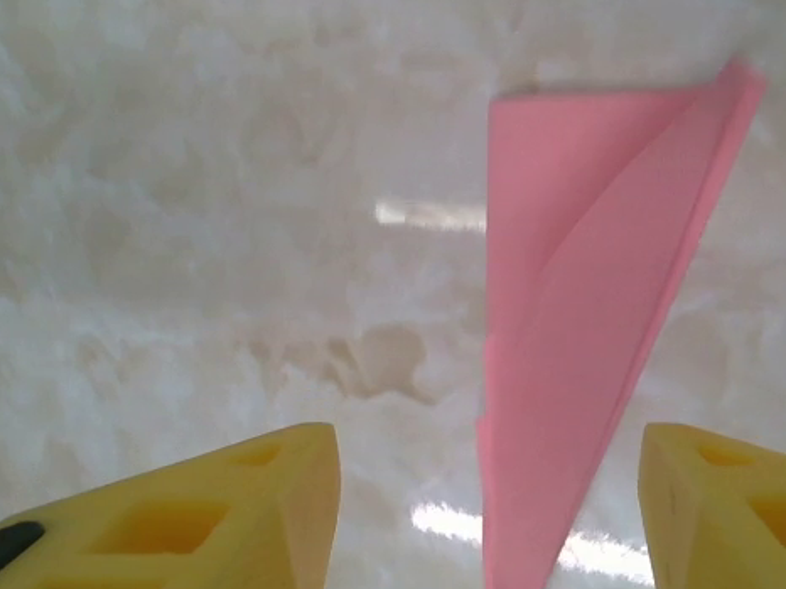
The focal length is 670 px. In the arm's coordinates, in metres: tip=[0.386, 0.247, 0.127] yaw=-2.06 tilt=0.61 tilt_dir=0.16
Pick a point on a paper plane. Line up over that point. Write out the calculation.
Paper plane: pixel (596, 280)
Going straight down, the gripper lands at: (635, 329)
Offset right in the image ≈ -0.011 m
Offset up in the image ≈ 0.014 m
Image right, in the arm's axes = (cos(yaw), sin(yaw)) = (cos(-2.06), sin(-2.06)) = (-0.470, -0.883)
Image up, in the arm's axes = (-sin(yaw), cos(yaw)) = (0.883, -0.470)
Move = offset right × image right + offset up × image up = -0.011 × (-0.470, -0.883) + 0.014 × (0.883, -0.470) = (0.018, 0.003) m
New position = tip + move = (0.386, 0.247) + (0.018, 0.003) = (0.404, 0.250) m
Distance to move = √(0.018² + 0.003²) = 0.018 m
Lined up before the move (within 0.02 m)? 0.018 < 0.02, so yes
